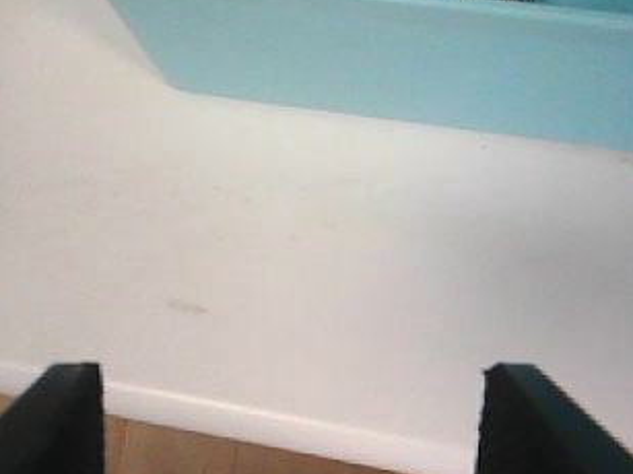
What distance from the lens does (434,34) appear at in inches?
11.20

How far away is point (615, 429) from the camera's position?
337 mm

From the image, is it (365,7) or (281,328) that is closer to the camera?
(365,7)

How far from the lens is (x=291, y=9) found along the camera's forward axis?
28.3 cm

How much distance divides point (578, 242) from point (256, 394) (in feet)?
0.401

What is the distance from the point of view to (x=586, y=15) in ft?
0.867

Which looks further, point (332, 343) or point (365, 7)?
point (332, 343)

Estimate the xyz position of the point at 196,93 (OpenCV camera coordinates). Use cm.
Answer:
(-4.4, -5.3, 37.2)

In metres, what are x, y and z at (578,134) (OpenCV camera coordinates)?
(0.090, -0.035, 0.351)

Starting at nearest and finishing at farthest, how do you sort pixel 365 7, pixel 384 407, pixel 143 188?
pixel 365 7, pixel 384 407, pixel 143 188

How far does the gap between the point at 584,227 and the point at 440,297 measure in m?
0.056

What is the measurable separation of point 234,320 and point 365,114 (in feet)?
0.288

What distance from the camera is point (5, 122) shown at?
37.3 centimetres

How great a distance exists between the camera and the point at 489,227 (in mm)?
357

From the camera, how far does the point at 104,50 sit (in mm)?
379

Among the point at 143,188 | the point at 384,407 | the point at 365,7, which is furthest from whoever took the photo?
the point at 143,188

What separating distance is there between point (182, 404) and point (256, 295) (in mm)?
45

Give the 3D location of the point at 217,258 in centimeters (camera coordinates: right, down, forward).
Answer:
(-3.5, 0.8, 35.7)

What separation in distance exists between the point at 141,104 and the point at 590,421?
0.295m

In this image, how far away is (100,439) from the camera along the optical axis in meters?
0.113

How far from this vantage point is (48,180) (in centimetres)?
36.6

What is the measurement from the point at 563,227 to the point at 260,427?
0.125 meters
